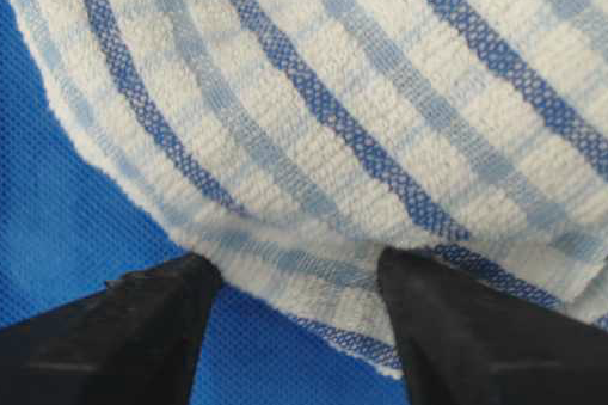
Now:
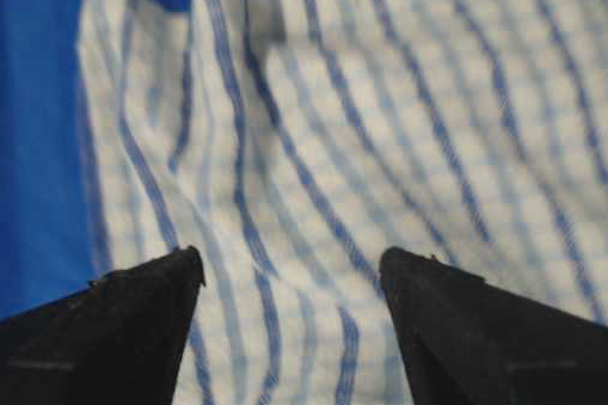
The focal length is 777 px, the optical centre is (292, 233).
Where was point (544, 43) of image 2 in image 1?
out of view
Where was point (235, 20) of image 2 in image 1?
out of view
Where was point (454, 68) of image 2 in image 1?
out of view
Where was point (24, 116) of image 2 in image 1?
out of view
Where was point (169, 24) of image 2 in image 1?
out of view
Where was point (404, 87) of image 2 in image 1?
out of view
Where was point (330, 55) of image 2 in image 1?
out of view
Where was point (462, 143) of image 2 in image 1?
out of view
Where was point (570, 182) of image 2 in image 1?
out of view
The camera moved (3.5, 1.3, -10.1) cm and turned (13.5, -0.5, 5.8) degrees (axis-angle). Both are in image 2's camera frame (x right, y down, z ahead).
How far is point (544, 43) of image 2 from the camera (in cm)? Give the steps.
In image 1: out of view, so can't triangulate
Depth by eye ≈ 28.0 cm
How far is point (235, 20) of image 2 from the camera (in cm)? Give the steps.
In image 1: out of view, so can't triangulate
Depth by eye ≈ 27.2 cm
